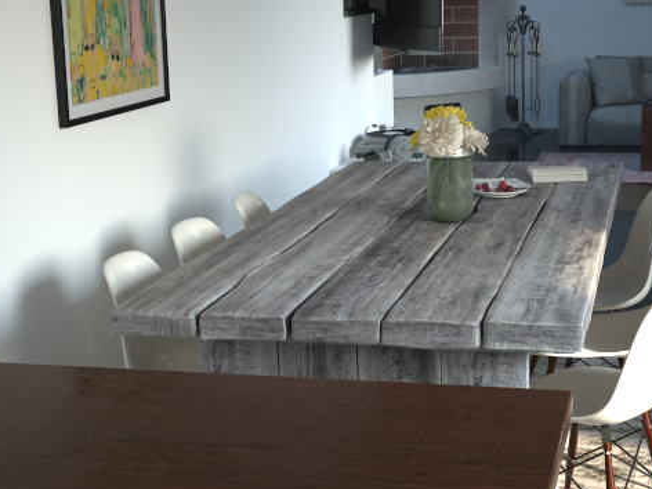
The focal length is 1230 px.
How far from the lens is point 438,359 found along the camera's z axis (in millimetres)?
3013

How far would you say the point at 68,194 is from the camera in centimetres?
386

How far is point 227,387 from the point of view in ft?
6.52

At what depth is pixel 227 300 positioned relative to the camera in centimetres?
304

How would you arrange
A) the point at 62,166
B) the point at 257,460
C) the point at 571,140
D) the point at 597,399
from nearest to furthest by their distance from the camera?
1. the point at 257,460
2. the point at 597,399
3. the point at 62,166
4. the point at 571,140

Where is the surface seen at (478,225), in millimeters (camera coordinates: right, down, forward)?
(477, -58, 3804)

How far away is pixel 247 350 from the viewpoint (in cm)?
315

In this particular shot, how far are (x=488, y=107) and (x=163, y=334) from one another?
926cm

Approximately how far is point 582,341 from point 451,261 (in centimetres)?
69

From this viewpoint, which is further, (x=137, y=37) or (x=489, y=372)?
(x=137, y=37)

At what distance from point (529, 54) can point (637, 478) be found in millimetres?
8581

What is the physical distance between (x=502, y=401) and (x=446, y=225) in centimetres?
199

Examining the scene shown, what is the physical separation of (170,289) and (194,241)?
80 cm

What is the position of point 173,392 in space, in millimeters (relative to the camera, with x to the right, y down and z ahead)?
(-242, 236, 1971)

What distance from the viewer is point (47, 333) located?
376 cm

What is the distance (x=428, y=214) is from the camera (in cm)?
400

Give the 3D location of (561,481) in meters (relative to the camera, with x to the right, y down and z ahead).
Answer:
(0.73, 0.73, 3.79)

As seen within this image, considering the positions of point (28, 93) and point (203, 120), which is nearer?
point (28, 93)

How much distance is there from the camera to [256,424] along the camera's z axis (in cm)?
182

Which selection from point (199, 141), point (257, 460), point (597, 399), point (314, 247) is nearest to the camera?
point (257, 460)

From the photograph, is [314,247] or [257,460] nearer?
[257,460]

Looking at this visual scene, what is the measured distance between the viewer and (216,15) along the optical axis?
5.04 m

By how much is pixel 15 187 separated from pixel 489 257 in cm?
137
